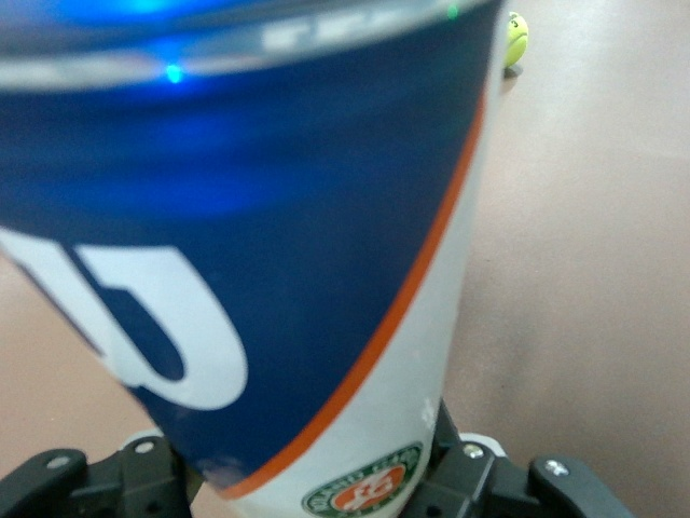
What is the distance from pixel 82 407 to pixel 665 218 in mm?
417

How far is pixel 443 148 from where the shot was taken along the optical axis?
6.0 cm

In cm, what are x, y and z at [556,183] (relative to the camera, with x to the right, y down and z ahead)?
(17.9, -6.8, 35.7)

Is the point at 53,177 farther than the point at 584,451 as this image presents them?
No

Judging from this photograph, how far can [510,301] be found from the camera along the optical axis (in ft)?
0.88

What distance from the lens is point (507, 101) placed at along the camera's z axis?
47.7 centimetres

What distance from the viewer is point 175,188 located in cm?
4.9

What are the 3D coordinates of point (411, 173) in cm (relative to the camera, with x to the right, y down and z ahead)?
(0.9, -1.2, 5.7)

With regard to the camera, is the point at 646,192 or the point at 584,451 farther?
the point at 646,192

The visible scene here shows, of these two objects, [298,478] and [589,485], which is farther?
[589,485]

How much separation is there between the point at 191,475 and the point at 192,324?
95 millimetres

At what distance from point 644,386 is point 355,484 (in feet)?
0.72

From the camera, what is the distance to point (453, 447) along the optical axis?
0.12 m

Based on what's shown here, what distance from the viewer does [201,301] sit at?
4.9 centimetres

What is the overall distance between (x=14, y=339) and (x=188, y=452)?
11.19 inches

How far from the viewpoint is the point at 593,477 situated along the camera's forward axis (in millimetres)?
100

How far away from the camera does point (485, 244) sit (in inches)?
12.15

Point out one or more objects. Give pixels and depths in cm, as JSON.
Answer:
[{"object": "can", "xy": [271, 271], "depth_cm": 5.0}, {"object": "brown bench", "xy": [604, 271], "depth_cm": 28.1}, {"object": "yellow-green tennis ball", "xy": [516, 41], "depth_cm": 50.8}]
